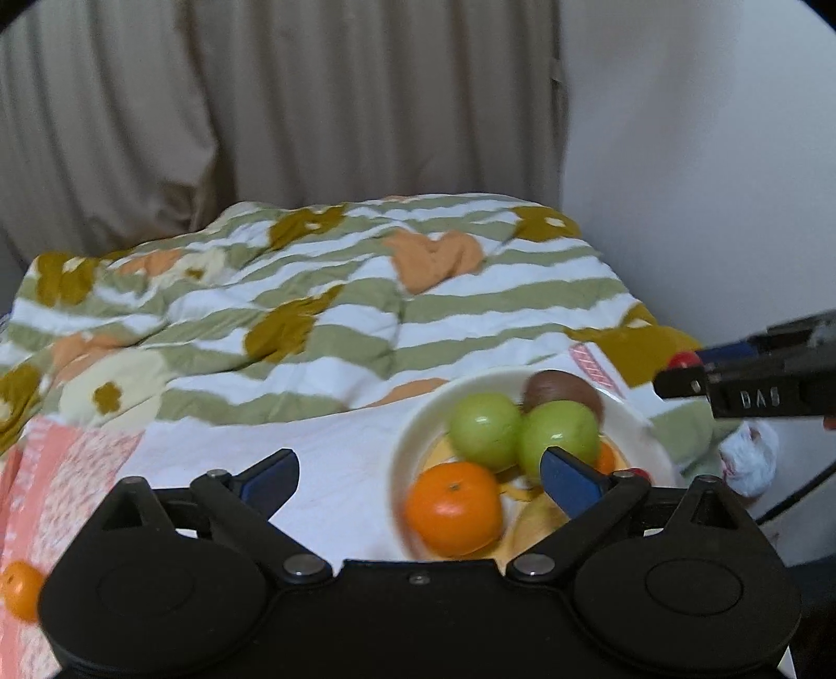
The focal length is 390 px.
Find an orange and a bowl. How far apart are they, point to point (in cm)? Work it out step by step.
Orange: at (454, 507), depth: about 20.6 cm
Bowl: at (625, 428), depth: about 26.4 cm
Gap across the image: about 14.1 cm
Depth gap = 26.4 - 20.6 = 5.8 cm
Straight-line distance = sqrt(gap across the image^2 + depth gap^2) = sqrt(14.1^2 + 5.8^2) = 15.2 cm
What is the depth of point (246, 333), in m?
0.67
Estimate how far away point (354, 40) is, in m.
0.85
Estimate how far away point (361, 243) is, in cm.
88.8
